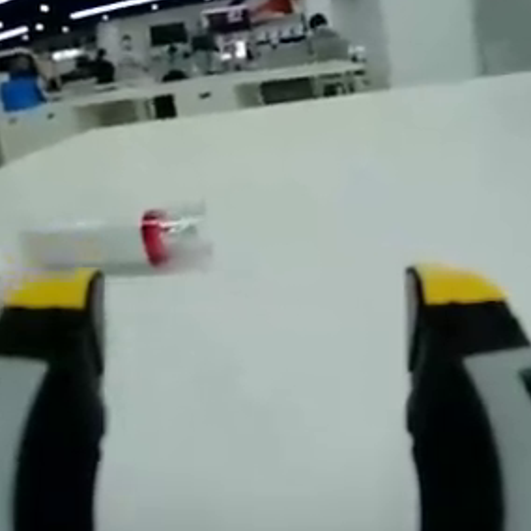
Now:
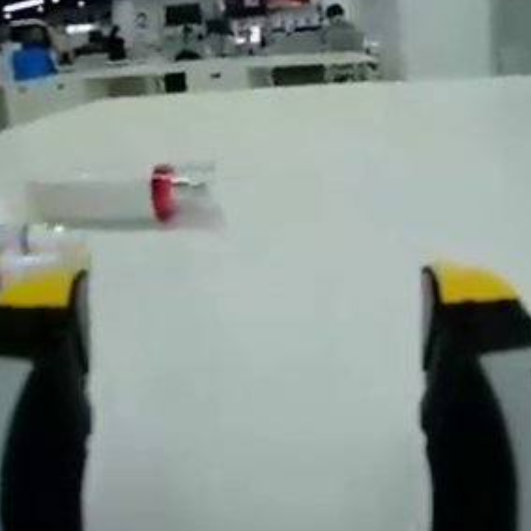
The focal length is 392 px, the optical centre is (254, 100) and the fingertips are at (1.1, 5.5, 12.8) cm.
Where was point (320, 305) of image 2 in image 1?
[311, 341]
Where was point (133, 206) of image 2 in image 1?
[127, 252]
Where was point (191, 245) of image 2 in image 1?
[185, 286]
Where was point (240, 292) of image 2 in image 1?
[233, 333]
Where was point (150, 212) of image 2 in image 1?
[143, 257]
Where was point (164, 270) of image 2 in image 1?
[160, 315]
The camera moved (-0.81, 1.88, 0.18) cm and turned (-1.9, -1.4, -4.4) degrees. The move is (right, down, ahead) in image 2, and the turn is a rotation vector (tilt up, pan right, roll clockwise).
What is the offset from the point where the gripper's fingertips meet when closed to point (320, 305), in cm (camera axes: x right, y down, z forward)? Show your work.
Same point in image 1: (311, 341)
Lens distortion: too large to triangulate
Depth ≈ 17.5 cm
Right of the camera ≈ 3.3 cm
Down from the camera ≈ 10.3 cm
Offset = (right, down, depth) - fingertips = (3.3, 10.3, 17.5) - (1.1, 5.5, 12.8) = (2.2, 4.8, 4.7) cm
Would closing now pinch that exact spot? no
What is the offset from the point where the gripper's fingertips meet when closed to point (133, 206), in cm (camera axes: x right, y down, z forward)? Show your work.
Same point in image 1: (127, 252)
Lens distortion: too large to triangulate
Depth ≈ 27.7 cm
Right of the camera ≈ -9.1 cm
Down from the camera ≈ 8.0 cm
Offset = (right, down, depth) - fingertips = (-9.1, 8.0, 27.7) - (1.1, 5.5, 12.8) = (-10.2, 2.5, 14.9) cm
Would closing now pinch that exact spot? no
